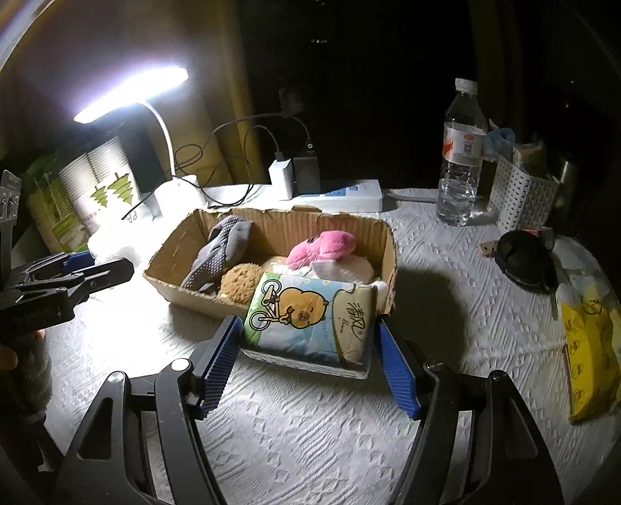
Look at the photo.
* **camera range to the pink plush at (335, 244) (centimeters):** 22.5
